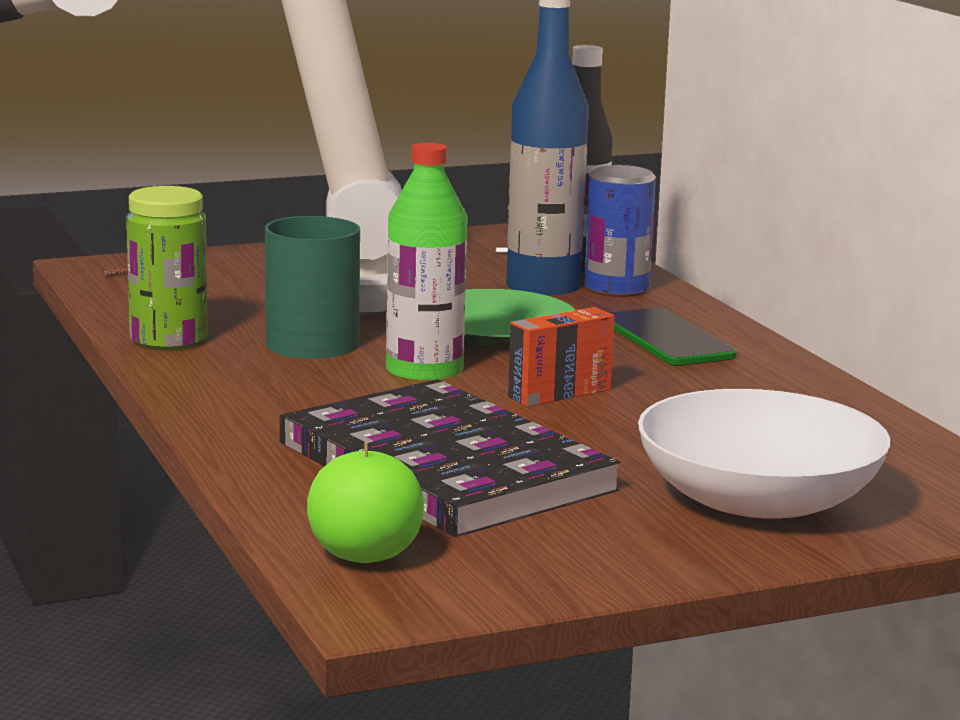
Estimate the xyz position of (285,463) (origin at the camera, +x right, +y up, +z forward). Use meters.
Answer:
(-0.151, -0.080, 1.564)

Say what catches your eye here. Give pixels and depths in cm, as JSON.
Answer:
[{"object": "can", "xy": [619, 230], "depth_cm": 199.6}, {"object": "bowl", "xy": [762, 448], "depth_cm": 158.3}]

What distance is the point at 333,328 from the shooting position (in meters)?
1.81

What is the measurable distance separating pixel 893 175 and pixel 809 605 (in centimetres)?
65.3

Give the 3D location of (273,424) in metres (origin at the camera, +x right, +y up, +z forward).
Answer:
(-0.169, -0.053, 1.646)

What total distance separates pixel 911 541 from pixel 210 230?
4.51m

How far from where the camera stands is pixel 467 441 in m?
1.55

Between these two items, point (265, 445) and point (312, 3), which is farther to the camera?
point (312, 3)

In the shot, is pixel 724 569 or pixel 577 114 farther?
pixel 577 114

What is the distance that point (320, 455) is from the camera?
1.56m

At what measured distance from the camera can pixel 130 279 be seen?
181.0cm

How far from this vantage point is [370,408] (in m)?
1.62

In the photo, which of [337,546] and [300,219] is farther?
[300,219]

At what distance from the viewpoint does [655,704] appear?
2.51 metres

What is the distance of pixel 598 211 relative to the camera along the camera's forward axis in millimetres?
2000

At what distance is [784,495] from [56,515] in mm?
2171

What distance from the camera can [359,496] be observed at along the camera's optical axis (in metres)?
1.35

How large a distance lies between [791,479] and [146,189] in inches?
27.41
